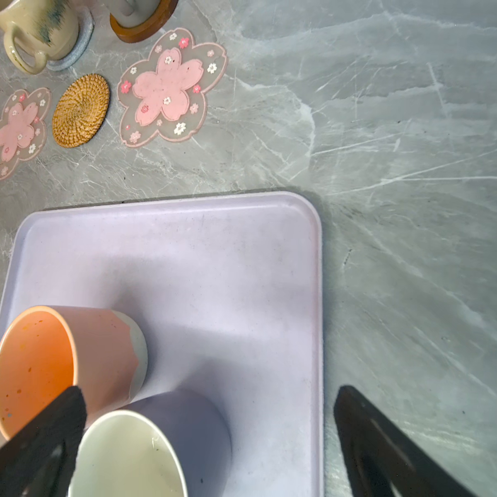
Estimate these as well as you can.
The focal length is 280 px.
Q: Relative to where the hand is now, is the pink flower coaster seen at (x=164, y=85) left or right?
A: left
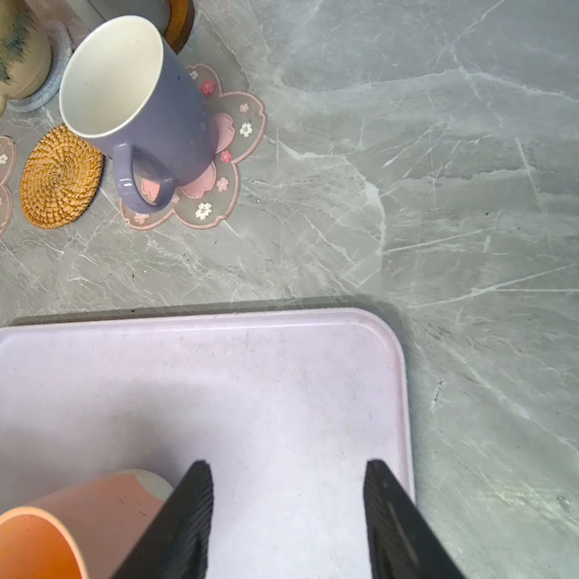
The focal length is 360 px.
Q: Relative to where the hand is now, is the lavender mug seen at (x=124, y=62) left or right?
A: left
